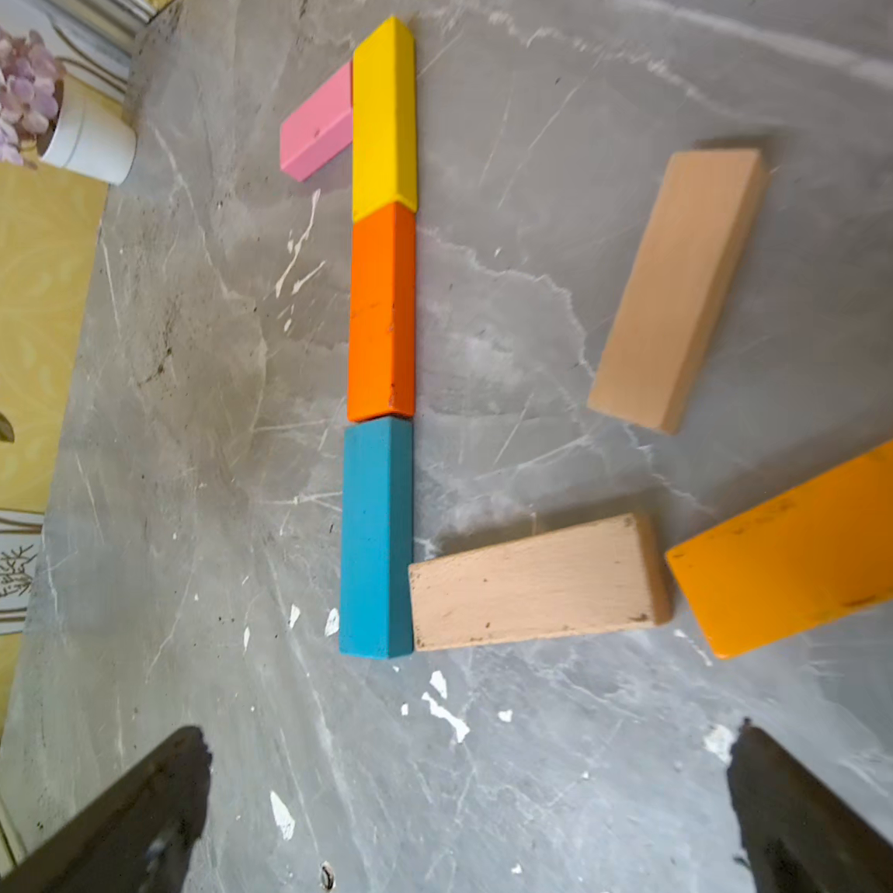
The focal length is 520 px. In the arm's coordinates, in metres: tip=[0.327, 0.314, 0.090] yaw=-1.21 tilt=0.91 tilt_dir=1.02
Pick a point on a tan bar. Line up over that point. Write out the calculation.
Tan bar: pixel (679, 288)
Where the gripper would land: (628, 686)
Error right in the picture ~ 0.028 m
Error up in the picture ~ 0.107 m
Picture right, in the arm's axes = (cos(yaw), sin(yaw)) = (cos(-1.21), sin(-1.21)) = (0.353, -0.936)
Picture up, in the arm's axes = (-sin(yaw), cos(yaw)) = (0.936, 0.353)
Move = error right * picture right + error up * picture up = 0.028 * (0.353, -0.936) + 0.107 * (0.936, 0.353) = (0.110, 0.012) m
Goal = tip + move = (0.327, 0.314) + (0.110, 0.012) = (0.437, 0.326) m
Distance to move = sqrt(0.110**2 + 0.012**2) = 0.111 m
Lined up to begin with (within 0.02 m)? 0.111 >= 0.02, so no
